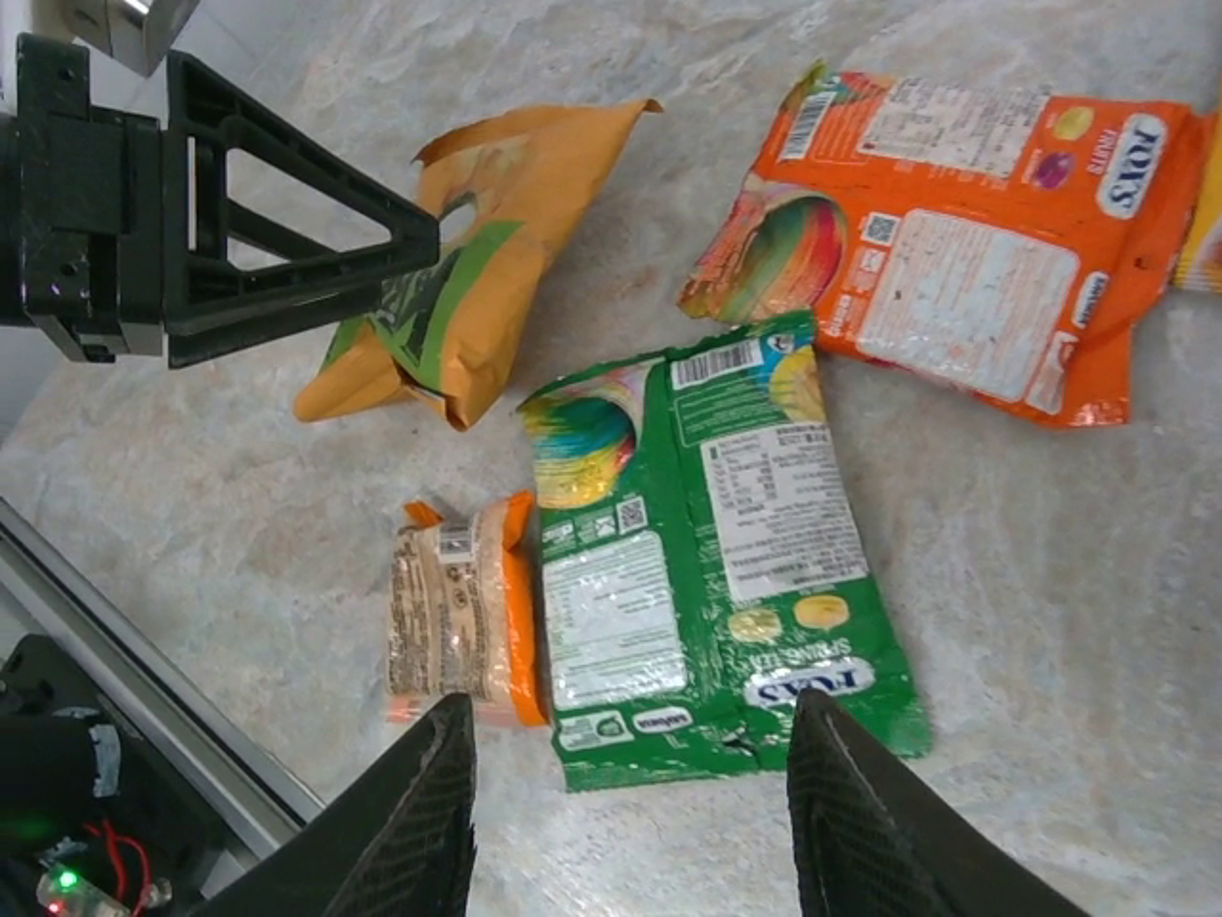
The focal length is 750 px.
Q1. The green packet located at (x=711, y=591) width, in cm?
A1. It measures about 12.4 centimetres.

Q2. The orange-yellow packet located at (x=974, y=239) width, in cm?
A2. It measures about 16.2 centimetres.

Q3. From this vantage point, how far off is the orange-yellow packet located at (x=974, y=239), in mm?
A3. About 272 millimetres from the camera.

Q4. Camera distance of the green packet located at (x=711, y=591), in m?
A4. It's about 0.266 metres away.

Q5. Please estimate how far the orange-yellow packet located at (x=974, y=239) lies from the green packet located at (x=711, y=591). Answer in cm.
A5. roughly 16.1 centimetres

